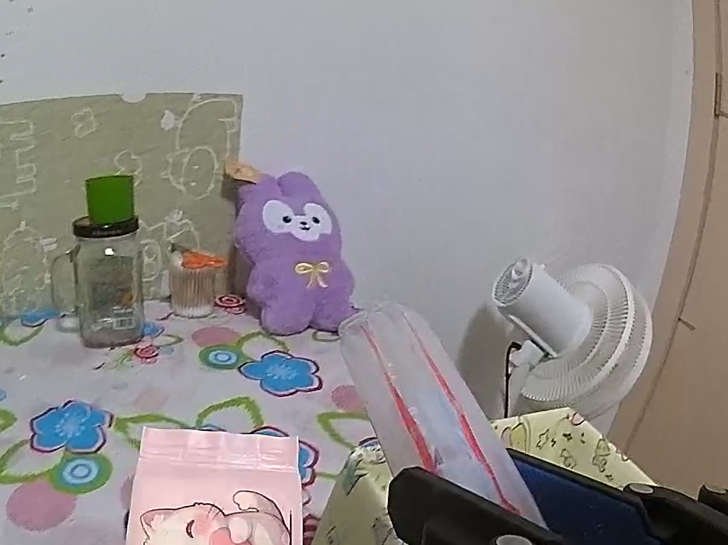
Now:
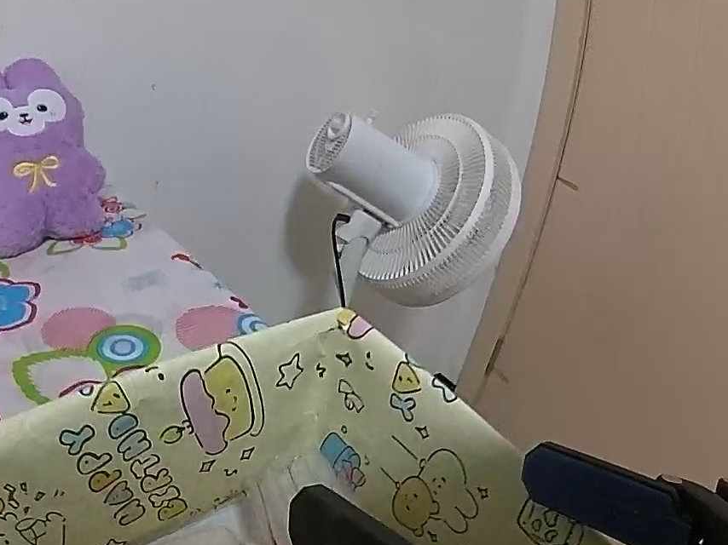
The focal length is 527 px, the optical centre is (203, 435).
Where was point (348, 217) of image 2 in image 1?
[519, 345]
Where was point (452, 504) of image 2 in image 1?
hidden
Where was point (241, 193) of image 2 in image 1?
[435, 313]
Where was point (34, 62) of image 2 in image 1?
[303, 177]
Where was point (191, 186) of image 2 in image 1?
[399, 302]
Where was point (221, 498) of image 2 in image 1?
hidden
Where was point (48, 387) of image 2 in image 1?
[349, 436]
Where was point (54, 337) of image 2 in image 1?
[344, 403]
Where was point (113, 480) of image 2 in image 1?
hidden
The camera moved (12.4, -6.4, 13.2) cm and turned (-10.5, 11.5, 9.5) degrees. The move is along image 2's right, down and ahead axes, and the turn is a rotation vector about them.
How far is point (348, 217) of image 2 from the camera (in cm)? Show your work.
In image 1: (519, 345)
Lens distortion: too large to triangulate
Depth ≈ 62.0 cm
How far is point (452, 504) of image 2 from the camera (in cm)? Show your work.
In image 1: hidden, so can't triangulate
Depth ≈ 17.3 cm
